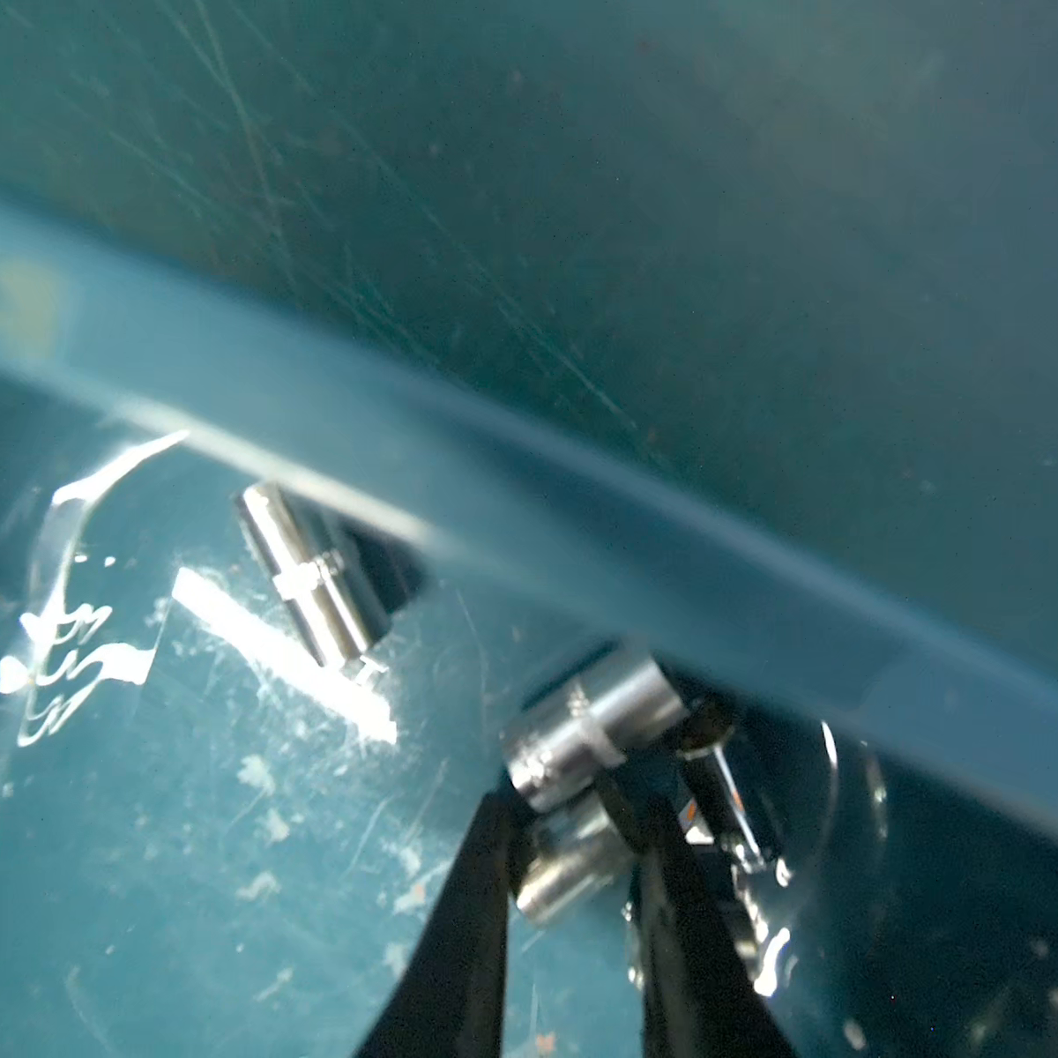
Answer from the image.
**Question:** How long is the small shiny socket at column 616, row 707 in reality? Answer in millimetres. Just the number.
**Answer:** 27

